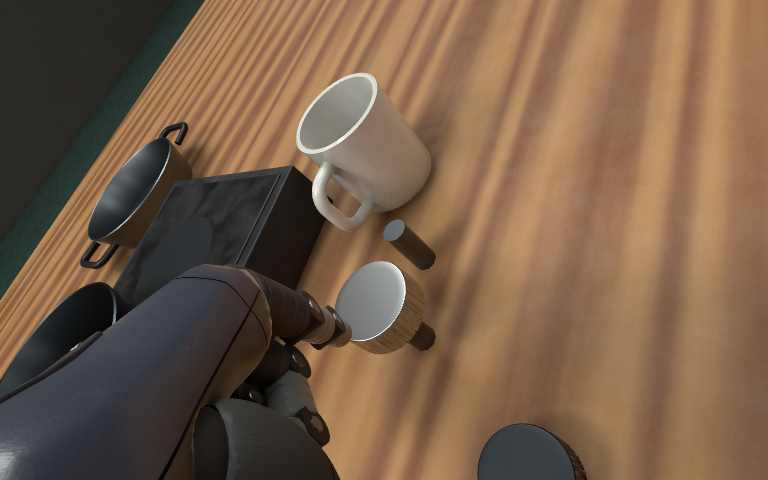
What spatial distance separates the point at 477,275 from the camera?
12.61 inches

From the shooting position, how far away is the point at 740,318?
0.733ft

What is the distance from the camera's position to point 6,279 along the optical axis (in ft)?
14.02

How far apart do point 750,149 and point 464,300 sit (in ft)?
0.61

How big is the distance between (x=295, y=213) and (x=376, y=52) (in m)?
0.26

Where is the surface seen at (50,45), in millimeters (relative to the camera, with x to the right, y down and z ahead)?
(-3924, -2289, 5463)

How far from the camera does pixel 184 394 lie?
8.7 cm

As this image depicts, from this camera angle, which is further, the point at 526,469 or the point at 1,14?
the point at 1,14

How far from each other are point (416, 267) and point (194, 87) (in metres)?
0.76

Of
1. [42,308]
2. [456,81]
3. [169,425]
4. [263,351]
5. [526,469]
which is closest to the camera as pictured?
[169,425]

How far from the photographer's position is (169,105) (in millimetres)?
950

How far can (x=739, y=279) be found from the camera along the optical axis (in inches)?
9.12

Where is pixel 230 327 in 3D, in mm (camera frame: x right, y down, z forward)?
(-37, 21, 112)

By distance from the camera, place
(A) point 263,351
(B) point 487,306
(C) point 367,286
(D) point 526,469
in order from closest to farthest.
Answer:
(A) point 263,351 < (D) point 526,469 < (C) point 367,286 < (B) point 487,306

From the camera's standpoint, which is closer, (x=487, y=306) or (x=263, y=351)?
(x=263, y=351)

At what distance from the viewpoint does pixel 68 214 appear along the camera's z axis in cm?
96.7

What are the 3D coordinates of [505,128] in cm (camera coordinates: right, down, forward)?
(9.8, -9.0, 37.6)

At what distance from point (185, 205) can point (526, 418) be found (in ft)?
1.33

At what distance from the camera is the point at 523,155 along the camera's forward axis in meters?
0.35

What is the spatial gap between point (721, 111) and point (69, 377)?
342 mm

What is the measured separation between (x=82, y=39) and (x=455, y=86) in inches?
271.30

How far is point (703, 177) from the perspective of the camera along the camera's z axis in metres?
0.27
